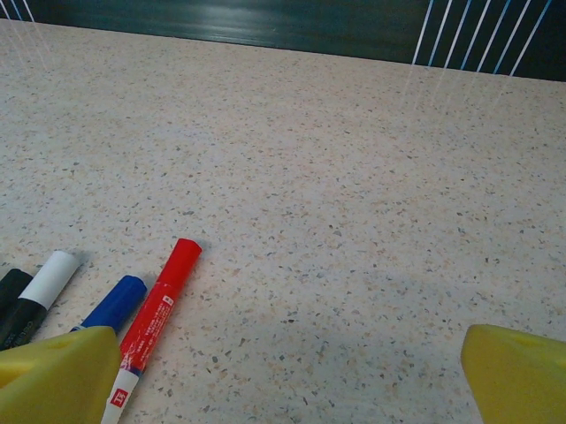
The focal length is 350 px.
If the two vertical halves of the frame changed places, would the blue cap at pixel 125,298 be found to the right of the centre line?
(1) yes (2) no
1
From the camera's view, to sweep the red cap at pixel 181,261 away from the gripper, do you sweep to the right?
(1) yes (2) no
2
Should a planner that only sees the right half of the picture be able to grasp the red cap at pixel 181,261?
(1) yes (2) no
2
